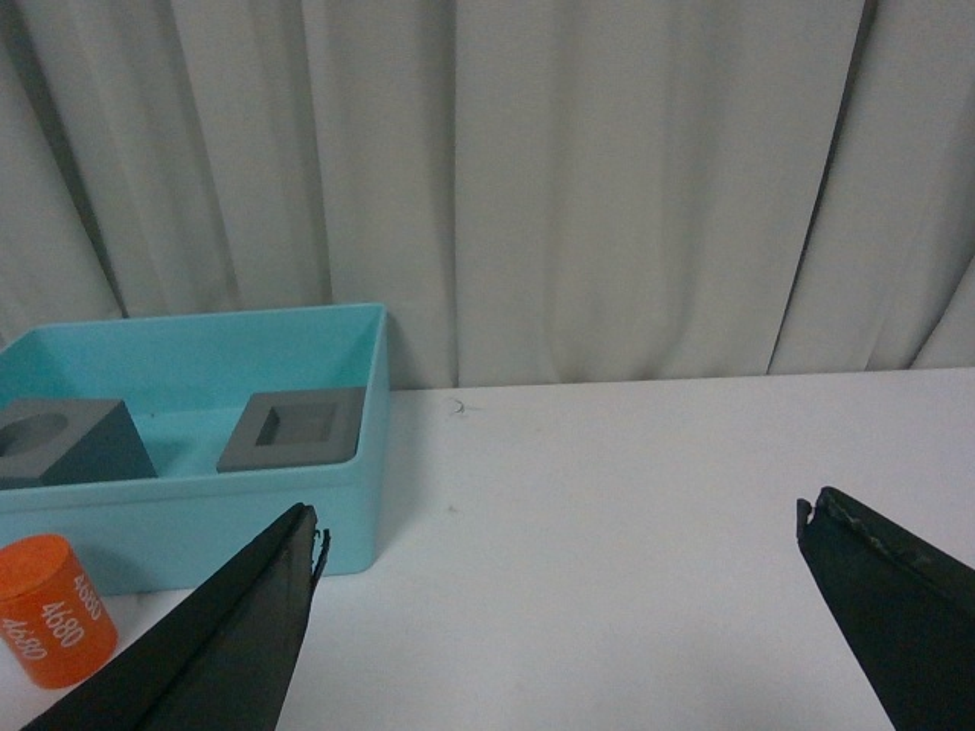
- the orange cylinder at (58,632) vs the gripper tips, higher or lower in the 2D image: lower
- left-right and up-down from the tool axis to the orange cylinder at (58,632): left: 9.7 in / down: 8.7 in
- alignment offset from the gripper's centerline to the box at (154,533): left: 8.5 in / down: 8.1 in
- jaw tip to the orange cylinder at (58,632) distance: 14.1 in
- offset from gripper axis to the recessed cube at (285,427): left: 6.3 in / down: 7.5 in
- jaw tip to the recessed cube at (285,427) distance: 15.1 in
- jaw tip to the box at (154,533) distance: 14.1 in
